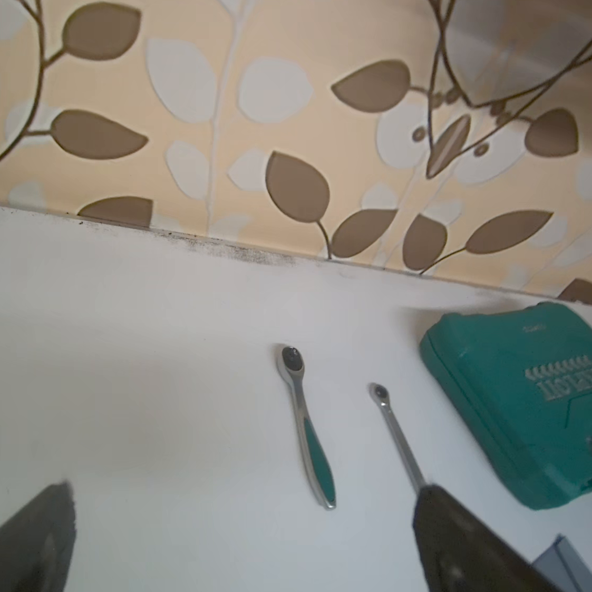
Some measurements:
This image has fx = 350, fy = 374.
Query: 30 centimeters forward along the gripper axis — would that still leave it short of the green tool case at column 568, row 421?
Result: no
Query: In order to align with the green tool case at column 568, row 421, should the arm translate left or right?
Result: right
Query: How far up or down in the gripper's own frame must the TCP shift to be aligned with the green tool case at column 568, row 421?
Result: 17.1 centimeters down
